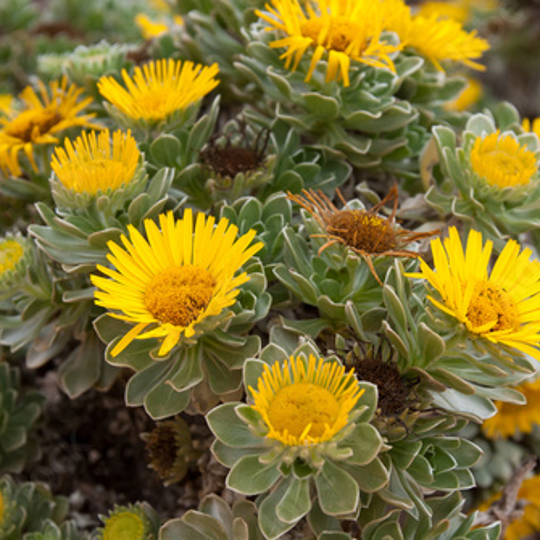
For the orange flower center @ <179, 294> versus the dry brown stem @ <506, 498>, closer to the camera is the orange flower center.
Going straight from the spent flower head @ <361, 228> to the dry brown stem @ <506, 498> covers 4 inches.
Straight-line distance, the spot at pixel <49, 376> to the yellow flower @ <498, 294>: 6 inches.
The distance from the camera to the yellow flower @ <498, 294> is 11 inches.
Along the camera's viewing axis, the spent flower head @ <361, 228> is 12 inches out.
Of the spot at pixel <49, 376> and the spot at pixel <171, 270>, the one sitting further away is the spot at pixel <49, 376>.
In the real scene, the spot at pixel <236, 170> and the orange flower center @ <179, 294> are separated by 2 inches, point to point.
